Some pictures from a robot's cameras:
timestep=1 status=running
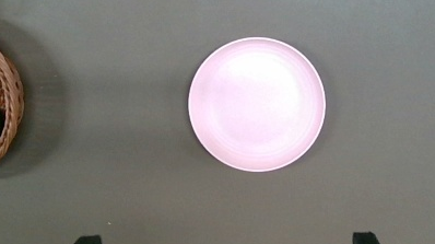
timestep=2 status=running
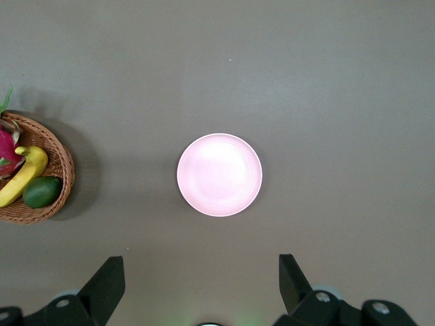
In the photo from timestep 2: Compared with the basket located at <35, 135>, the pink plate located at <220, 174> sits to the right in the photo.
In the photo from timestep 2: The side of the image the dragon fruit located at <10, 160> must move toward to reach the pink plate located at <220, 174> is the right.
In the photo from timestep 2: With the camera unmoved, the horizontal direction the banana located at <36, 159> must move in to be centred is right.
